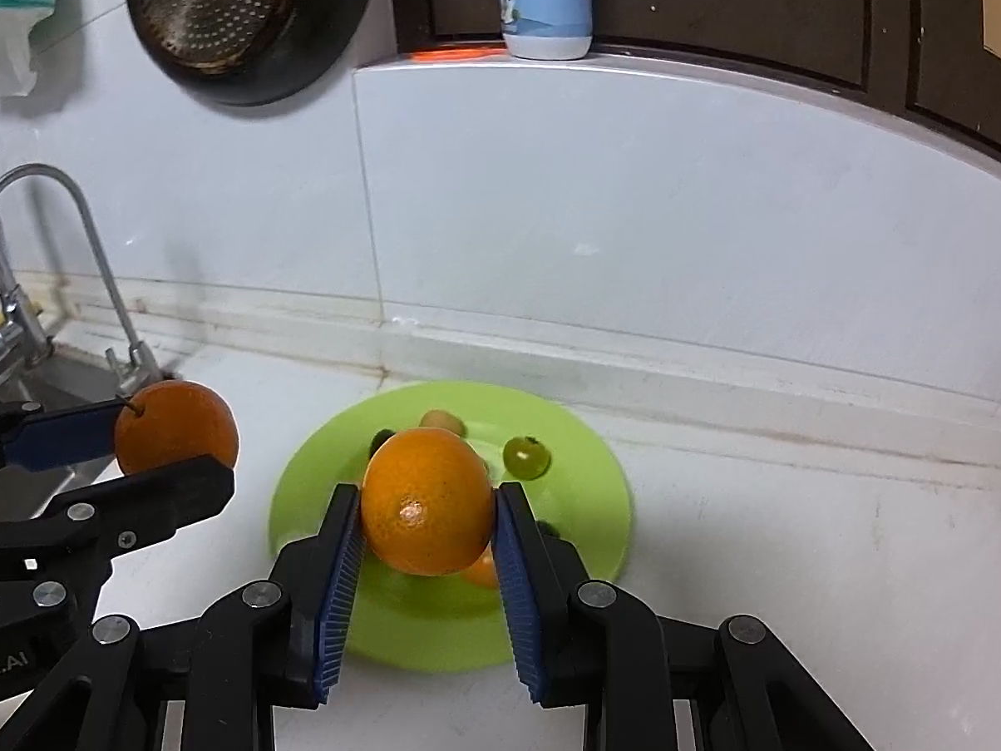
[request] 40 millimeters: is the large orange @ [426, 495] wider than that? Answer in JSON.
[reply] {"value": false}
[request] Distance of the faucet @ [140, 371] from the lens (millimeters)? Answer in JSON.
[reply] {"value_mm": 426}
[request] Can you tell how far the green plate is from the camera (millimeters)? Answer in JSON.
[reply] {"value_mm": 243}
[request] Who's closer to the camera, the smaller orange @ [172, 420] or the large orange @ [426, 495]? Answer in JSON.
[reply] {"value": "large orange"}
